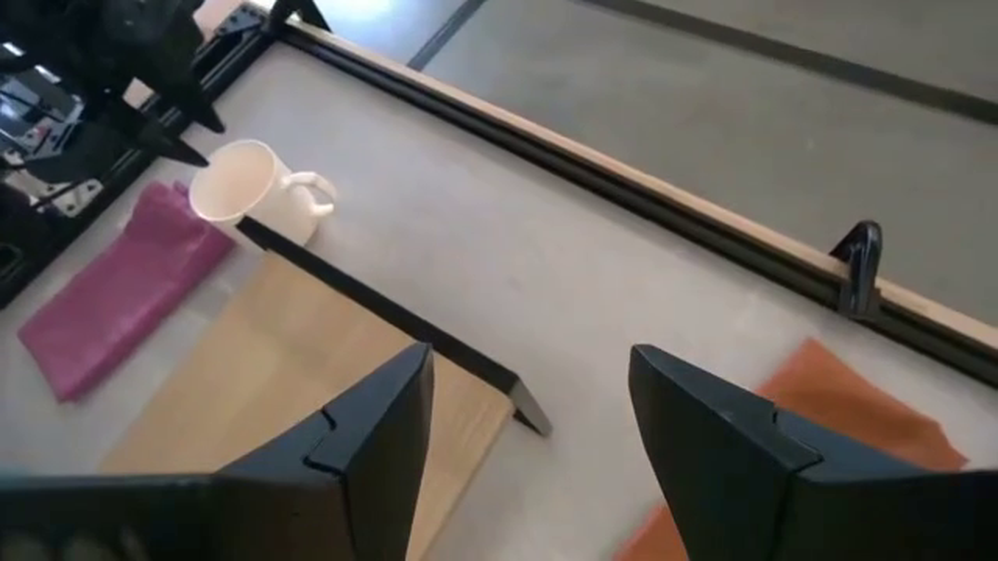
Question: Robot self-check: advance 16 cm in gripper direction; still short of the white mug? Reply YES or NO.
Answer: YES

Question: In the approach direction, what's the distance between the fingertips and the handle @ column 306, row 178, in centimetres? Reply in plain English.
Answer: 38 cm forward.

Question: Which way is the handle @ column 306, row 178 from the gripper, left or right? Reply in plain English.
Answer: Confirmed: left.

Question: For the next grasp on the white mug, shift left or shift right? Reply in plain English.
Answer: Pretty sure it's left.

